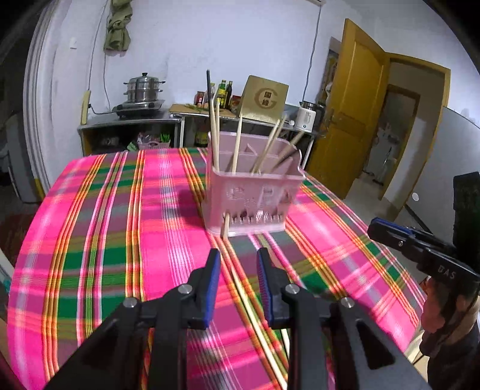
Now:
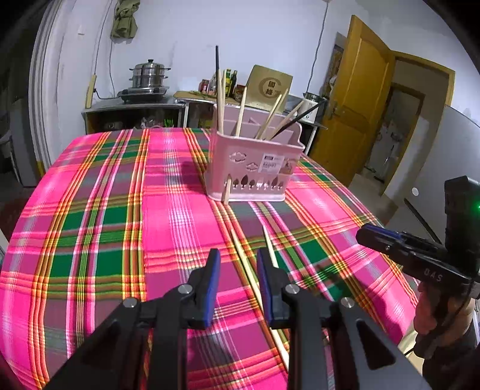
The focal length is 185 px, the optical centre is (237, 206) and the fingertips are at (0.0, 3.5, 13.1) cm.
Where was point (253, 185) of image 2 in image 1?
[252, 217]
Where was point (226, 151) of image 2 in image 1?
[223, 188]
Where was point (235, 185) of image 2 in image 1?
[234, 219]
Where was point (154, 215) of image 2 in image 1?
[154, 256]
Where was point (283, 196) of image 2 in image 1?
[284, 225]
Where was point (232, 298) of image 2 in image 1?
[235, 338]
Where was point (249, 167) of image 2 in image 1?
[247, 203]
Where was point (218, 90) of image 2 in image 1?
[211, 116]
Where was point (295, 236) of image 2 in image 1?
[295, 269]
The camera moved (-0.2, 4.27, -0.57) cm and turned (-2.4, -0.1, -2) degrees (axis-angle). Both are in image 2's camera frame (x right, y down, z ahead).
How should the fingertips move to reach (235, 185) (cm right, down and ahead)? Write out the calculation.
In image 1: (234, 219)
Lens distortion: small
With the camera's turn undone = (234, 219) rotated by (2.4, 0.1, 2) degrees = (234, 211)
Parallax in y = 211 - 185 = 26 px
Pixels from centre = 211 - 206 = 5 px
Depth = (focal length * move down - pixels from centre * move ahead) / parallax = (185 * 4.27 - 5 * (-0.57)) / 26 = (789.95 - (-2.85)) / 26 = 792.8 / 26 = 30.5 cm
Right of the camera = (x - centre x) * depth / focal length = (235 - 237) * 30.5 / 185 = -0.3 cm
Down from the camera = (y - centre y) * depth / focal length = (185 - 206) * 30.5 / 185 = -3.5 cm
From the fingertips = (right, down, depth) - fingertips = (-0.3, -3.5, 30.5) - (0.0, 3.5, 13.1) = (-0.3, -7.0, 17.4) cm
Between the fingers? no
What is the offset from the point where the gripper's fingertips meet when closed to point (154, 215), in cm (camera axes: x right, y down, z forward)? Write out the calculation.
In image 1: (154, 256)
Lens distortion: too large to triangulate
Depth: about 24.4 cm
Right of the camera: about -11.7 cm
Down from the camera: about 1.3 cm
From the fingertips = (right, down, depth) - fingertips = (-11.7, 1.3, 24.4) - (0.0, 3.5, 13.1) = (-11.7, -2.2, 11.3) cm
Between the fingers? no
